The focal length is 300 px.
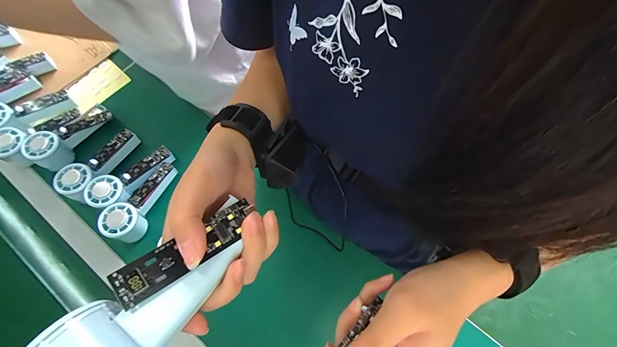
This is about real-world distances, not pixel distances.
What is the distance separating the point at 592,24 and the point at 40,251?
2.326 feet

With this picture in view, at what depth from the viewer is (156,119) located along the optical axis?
60.3 centimetres

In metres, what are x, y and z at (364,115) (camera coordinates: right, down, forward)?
(0.041, -0.043, 0.219)

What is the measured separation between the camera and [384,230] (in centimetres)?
35.6

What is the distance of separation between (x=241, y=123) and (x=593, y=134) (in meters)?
0.225

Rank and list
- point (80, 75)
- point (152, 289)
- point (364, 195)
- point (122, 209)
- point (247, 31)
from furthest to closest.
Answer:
point (80, 75), point (122, 209), point (364, 195), point (247, 31), point (152, 289)

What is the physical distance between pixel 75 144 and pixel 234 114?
1.518 ft

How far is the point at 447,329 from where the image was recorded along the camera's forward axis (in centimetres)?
19.0

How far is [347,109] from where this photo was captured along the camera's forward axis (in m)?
0.227

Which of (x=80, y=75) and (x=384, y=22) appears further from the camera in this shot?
(x=80, y=75)

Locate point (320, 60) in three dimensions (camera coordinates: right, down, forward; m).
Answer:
(0.008, -0.077, 0.204)

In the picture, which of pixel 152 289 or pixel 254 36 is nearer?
pixel 152 289

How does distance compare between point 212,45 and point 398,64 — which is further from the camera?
point 212,45

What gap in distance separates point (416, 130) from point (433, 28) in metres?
0.059

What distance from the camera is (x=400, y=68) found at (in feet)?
0.594

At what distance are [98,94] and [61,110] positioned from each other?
0.070 meters

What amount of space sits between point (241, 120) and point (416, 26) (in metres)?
0.158

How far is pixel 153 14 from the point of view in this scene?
10.51 inches

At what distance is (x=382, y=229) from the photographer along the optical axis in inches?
14.07

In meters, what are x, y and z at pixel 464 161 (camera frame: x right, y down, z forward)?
(0.089, -0.007, 0.170)

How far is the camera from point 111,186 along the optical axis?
0.491m

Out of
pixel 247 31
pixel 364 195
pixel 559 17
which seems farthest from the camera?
pixel 364 195

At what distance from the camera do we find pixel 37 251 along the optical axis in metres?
0.509
